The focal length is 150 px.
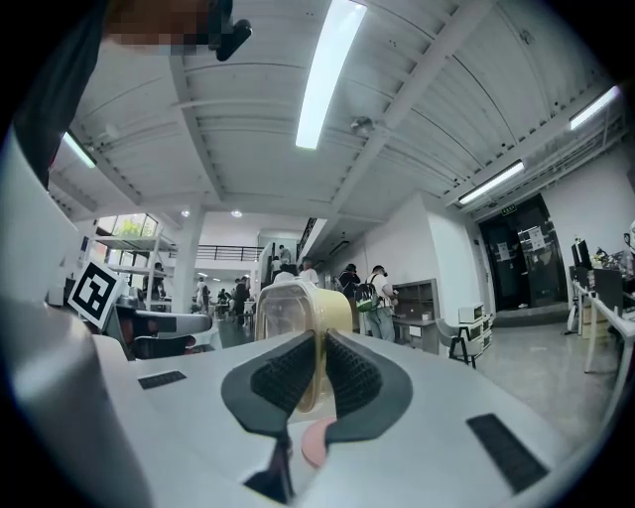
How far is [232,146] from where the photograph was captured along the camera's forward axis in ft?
5.065

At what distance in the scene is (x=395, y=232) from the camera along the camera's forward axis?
294.9cm

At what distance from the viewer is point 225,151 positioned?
159.2 cm

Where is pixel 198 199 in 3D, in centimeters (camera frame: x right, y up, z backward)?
(-223.4, 103.4, -222.9)

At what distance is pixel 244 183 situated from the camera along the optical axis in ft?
7.318

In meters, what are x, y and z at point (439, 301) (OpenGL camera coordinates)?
(1.818, -0.692, -1.893)

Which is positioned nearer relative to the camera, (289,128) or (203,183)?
(289,128)

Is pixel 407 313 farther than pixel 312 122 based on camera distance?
Yes

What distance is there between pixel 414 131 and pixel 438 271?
6.569ft

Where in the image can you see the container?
[297,303]

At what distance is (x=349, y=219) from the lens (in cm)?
356.1

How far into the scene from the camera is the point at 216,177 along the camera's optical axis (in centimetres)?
199.2

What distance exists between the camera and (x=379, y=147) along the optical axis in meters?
1.452

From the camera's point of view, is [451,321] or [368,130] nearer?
[368,130]

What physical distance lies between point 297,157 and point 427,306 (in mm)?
2960

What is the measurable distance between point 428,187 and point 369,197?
3.780ft

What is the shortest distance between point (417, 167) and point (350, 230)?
242.6 cm

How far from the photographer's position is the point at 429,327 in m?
1.754
